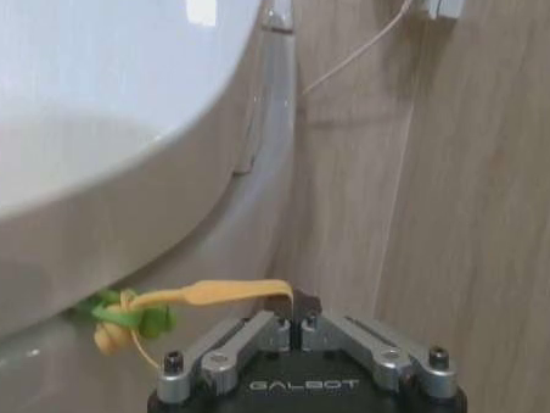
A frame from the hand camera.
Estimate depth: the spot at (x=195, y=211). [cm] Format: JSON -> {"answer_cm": 26}
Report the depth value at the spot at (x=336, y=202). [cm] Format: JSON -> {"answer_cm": 79}
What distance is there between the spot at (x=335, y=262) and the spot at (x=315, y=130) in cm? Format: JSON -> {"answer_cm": 21}
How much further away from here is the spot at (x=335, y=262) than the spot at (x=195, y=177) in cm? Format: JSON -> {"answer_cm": 55}
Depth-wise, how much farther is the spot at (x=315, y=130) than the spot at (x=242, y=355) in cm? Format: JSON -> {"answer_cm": 63}
